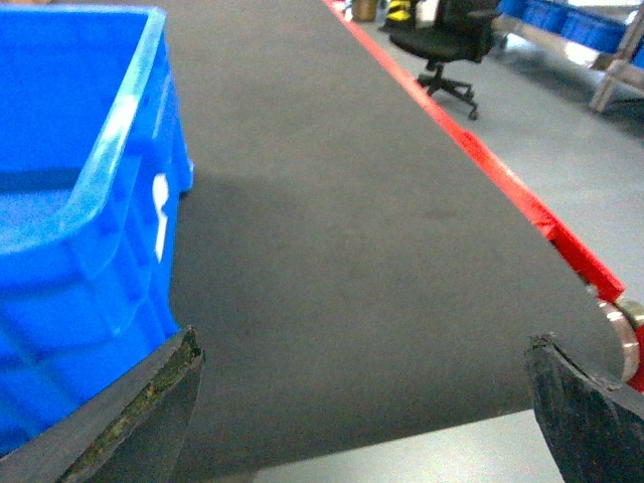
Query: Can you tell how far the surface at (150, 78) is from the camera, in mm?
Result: It's 275 mm away.
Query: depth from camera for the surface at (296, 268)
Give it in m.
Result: Its depth is about 0.379 m.
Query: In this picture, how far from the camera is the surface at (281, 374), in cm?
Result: Approximately 30.1 cm.
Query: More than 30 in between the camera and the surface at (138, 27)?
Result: nope
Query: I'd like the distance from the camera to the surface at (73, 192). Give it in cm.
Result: Its depth is about 16.3 cm.
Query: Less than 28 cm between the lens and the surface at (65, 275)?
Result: yep
